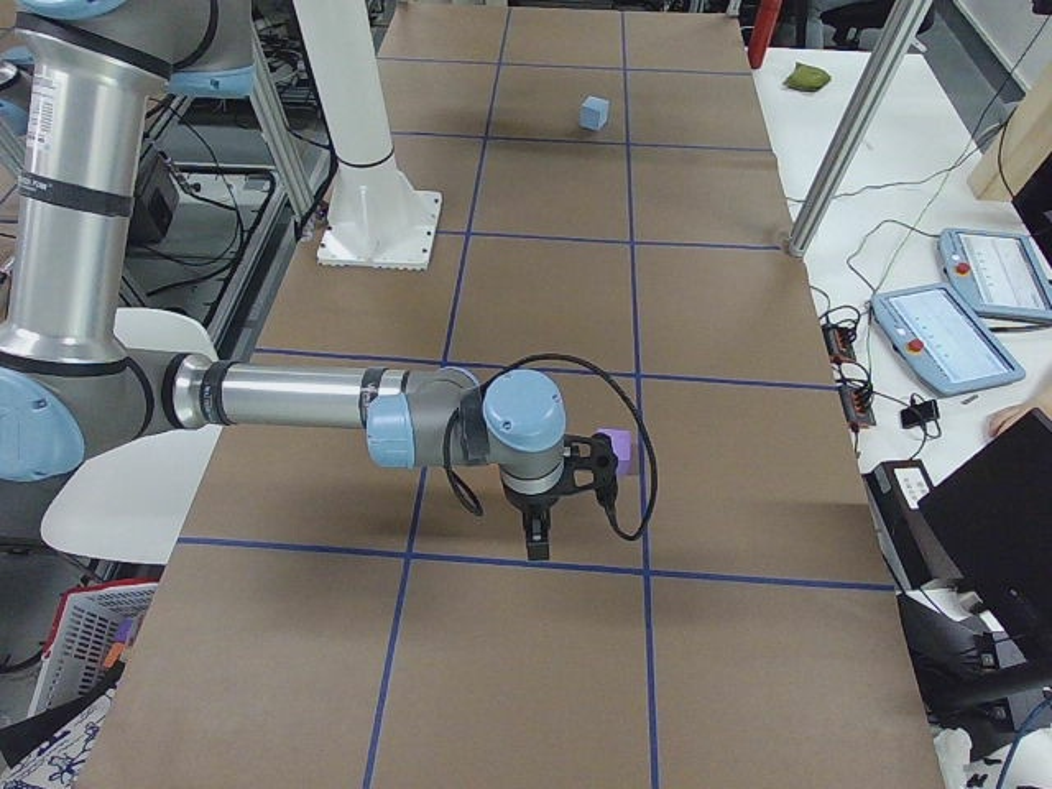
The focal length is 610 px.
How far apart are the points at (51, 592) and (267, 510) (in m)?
1.13
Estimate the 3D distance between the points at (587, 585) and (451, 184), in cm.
107.4
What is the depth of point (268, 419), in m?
0.73
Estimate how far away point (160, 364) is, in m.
0.71
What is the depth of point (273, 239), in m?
2.64
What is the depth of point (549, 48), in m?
2.00
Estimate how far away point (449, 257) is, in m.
1.43
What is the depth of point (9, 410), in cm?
55.5
